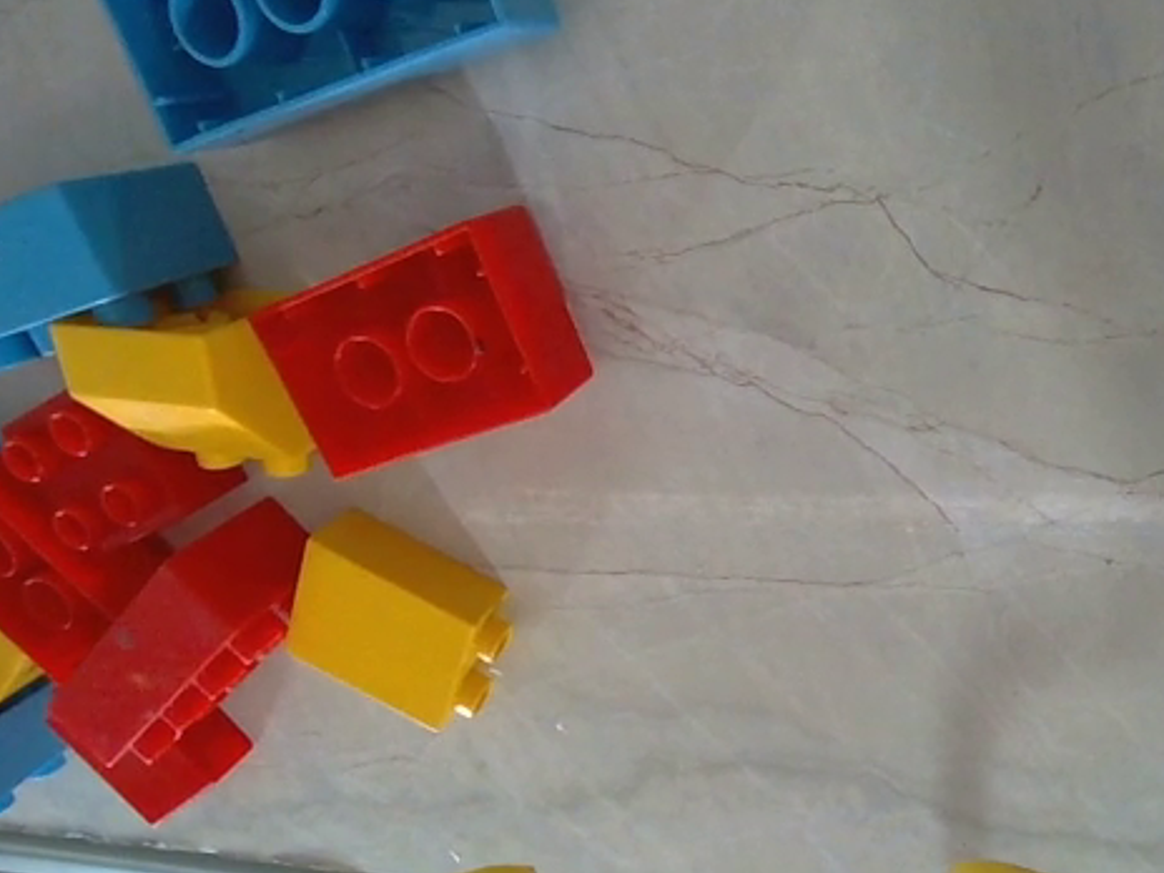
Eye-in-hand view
Input: With the camera held level facing north, which way from centre lies the yellow brick located at (x=397, y=618), east or west?
Output: West.
Input: Moving your eyes upward from the bottom of the picture, which do you hit first: the blue lego located at (x=247, y=33) or the yellow brick located at (x=397, y=618)?
Output: The yellow brick.
